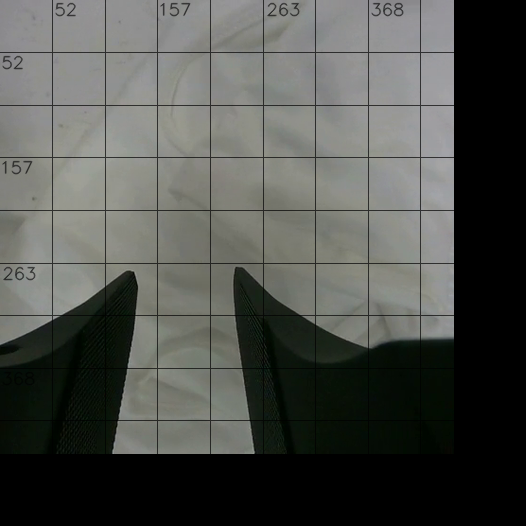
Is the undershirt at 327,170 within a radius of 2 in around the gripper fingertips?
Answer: no
